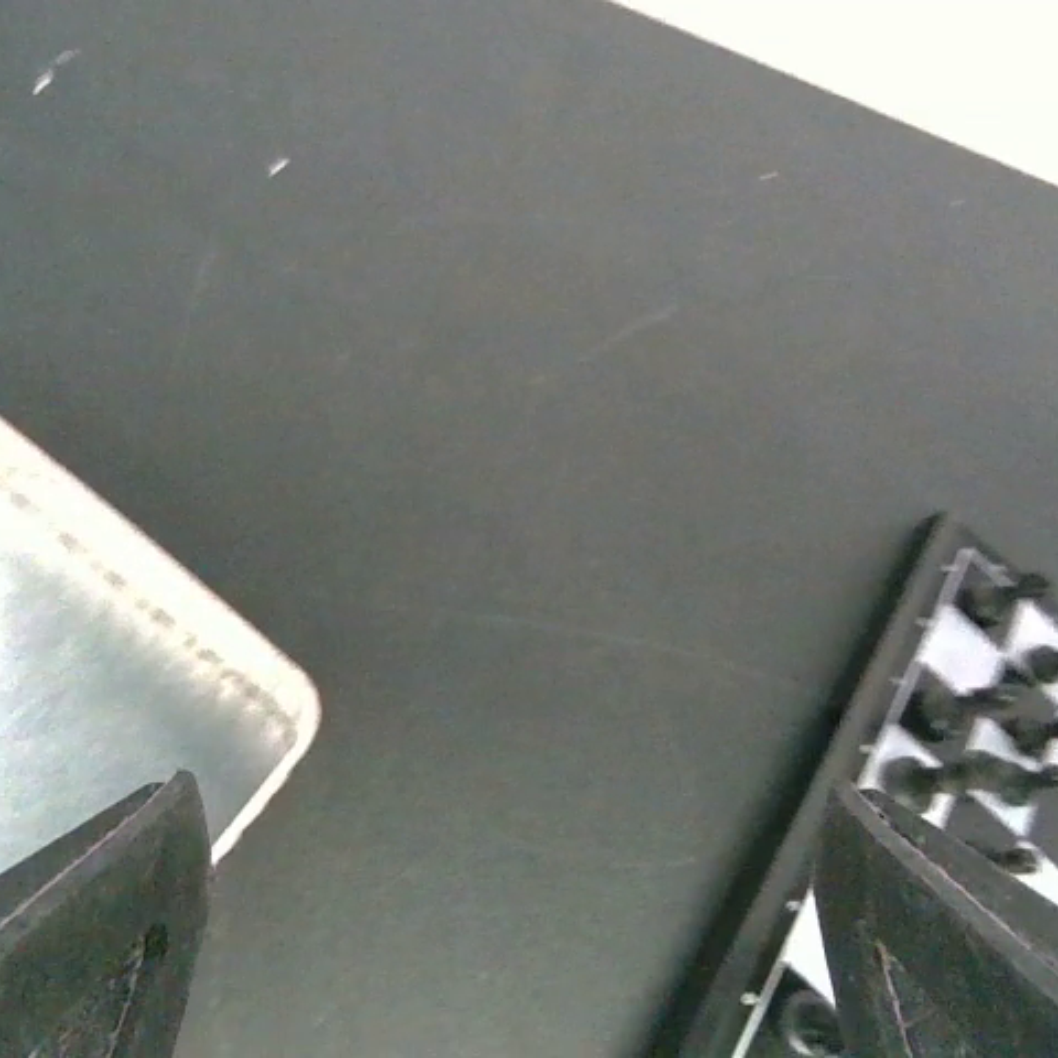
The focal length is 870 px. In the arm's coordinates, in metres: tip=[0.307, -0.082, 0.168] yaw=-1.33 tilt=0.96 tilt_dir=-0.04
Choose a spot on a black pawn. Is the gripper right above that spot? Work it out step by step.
Black pawn: pixel (1028, 732)
Where the gripper would land: (297, 905)
Gap right in the picture ≈ 0.257 m
Gap up in the picture ≈ 0.065 m
Picture right, in the arm's axes = (cos(yaw), sin(yaw)) = (cos(-1.33), sin(-1.33)) = (0.238, -0.971)
Picture up, in the arm's axes = (-sin(yaw), cos(yaw)) = (0.971, 0.238)
Move = gap right × picture right + gap up × picture up = 0.257 × (0.238, -0.971) + 0.065 × (0.971, 0.238) = (0.124, -0.234) m
Target = tip + move = (0.307, -0.082) + (0.124, -0.234) = (0.431, -0.316) m
Length of the move = √(0.124² + (-0.234)²) = 0.265 m
Lined up (within 0.02 m)? 0.265 ≥ 0.02, so no
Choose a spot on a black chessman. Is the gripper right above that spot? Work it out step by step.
Black chessman: pixel (988, 605)
Where the gripper would land: (297, 905)
Gap right in the picture ≈ 0.252 m
Gap up in the picture ≈ 0.114 m
Picture right, in the arm's axes = (cos(yaw), sin(yaw)) = (cos(-1.33), sin(-1.33)) = (0.238, -0.971)
Picture up, in the arm's axes = (-sin(yaw), cos(yaw)) = (0.971, 0.238)
Move = gap right × picture right + gap up × picture up = 0.252 × (0.238, -0.971) + 0.114 × (0.971, 0.238) = (0.171, -0.218) m
Target = tip + move = (0.307, -0.082) + (0.171, -0.218) = (0.478, -0.300) m
Length of the move = √(0.171² + (-0.218)²) = 0.277 m
Lined up (within 0.02 m)? 0.277 ≥ 0.02, so no
